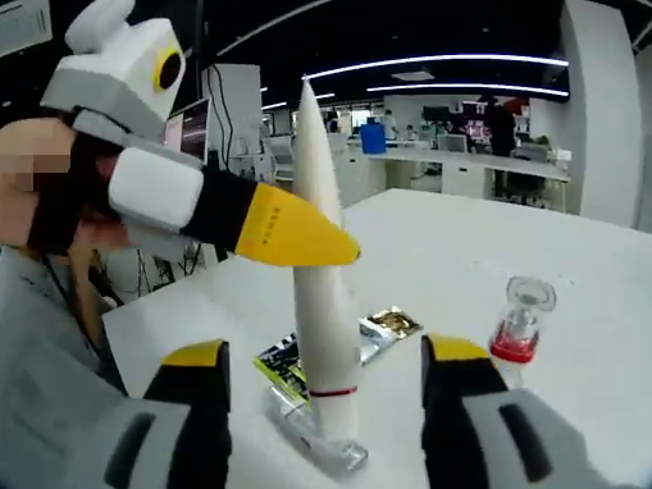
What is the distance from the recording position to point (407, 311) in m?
0.393

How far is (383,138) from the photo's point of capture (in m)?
2.808

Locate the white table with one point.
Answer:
(634, 301)

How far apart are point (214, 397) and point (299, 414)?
183 mm

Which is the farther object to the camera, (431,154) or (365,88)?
(365,88)

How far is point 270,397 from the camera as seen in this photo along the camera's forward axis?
0.263m

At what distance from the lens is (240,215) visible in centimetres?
9.0

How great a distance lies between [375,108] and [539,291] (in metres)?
5.714

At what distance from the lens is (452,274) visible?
47.6 centimetres

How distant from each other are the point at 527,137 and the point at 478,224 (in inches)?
210.05

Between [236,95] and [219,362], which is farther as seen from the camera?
[236,95]

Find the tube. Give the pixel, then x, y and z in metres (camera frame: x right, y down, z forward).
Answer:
(320, 301), at (-0.002, 0.025, 0.115)

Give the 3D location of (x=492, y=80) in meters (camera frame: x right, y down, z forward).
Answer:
(3.403, -3.239, 3.898)

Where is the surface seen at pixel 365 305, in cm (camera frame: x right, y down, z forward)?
(6.3, 9.7, 41.8)

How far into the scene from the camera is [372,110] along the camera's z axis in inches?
198.83

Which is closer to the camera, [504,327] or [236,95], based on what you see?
[504,327]

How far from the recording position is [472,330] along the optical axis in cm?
32.9

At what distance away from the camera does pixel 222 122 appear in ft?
12.328

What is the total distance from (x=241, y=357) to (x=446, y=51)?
5.047 m
